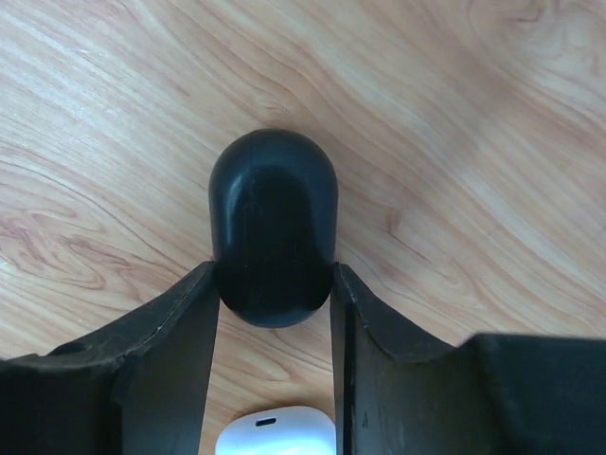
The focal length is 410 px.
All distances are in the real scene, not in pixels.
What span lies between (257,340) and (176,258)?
0.05m

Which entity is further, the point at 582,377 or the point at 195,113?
the point at 195,113

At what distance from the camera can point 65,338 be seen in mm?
161

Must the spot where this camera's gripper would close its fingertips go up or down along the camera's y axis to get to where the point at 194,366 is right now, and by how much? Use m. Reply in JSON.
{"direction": "down", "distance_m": 0.023}

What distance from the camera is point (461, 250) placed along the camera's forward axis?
0.15 m

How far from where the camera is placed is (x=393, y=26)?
12.0 cm

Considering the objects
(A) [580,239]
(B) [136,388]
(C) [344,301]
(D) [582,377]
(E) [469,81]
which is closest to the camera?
(D) [582,377]

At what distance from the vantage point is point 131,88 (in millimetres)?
124

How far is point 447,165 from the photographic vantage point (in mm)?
138

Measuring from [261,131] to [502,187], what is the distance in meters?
0.09

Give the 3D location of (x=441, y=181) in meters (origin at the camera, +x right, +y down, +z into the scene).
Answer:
(0.047, -0.016, 0.140)

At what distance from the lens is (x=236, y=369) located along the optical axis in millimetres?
171

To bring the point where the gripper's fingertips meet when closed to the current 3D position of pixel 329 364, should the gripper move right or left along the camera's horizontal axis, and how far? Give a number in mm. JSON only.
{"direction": "right", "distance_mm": 24}

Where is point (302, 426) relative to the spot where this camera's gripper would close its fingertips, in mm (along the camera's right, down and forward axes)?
(12, 63, 15)

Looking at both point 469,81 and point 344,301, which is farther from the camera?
point 469,81

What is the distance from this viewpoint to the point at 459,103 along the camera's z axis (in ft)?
0.43

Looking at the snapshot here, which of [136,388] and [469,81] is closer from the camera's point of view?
[136,388]

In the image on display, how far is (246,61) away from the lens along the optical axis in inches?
4.80

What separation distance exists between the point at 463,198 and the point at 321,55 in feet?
0.22

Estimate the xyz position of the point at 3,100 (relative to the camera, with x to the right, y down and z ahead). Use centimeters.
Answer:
(-9.5, -4.0, 12.3)

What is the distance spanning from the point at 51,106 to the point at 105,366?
10.0 centimetres

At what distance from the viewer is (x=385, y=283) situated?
0.16m

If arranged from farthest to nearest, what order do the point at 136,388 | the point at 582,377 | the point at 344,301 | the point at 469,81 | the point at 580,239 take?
the point at 580,239
the point at 469,81
the point at 344,301
the point at 136,388
the point at 582,377

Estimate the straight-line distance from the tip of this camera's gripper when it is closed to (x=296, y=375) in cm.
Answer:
5.3

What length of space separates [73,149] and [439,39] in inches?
4.76

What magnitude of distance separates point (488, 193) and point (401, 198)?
0.099 ft

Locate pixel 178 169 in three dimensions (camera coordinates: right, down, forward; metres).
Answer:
(-0.042, -0.020, 0.135)
